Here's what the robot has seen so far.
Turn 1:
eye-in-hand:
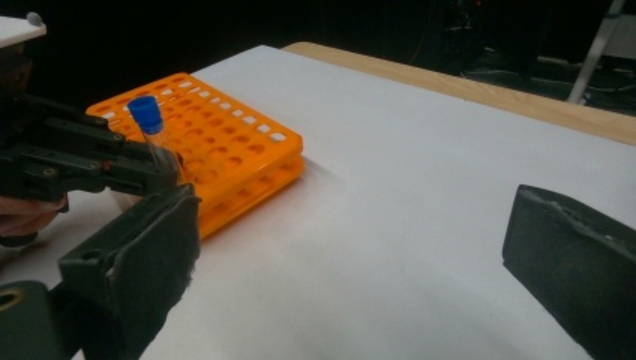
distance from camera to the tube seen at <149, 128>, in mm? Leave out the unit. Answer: 192
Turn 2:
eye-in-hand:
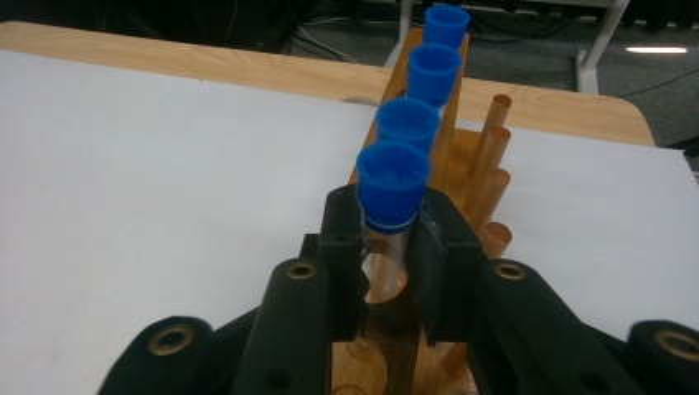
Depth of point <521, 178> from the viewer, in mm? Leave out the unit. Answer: 246
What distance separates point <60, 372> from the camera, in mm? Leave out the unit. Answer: 174
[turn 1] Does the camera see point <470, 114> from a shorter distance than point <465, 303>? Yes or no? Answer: No.
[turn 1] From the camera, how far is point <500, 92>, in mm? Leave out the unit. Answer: 435
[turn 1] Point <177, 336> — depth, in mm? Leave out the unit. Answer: 202
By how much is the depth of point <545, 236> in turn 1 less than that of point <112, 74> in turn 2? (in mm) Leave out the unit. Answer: 287
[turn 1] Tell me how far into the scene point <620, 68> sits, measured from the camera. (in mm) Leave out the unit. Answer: 1616
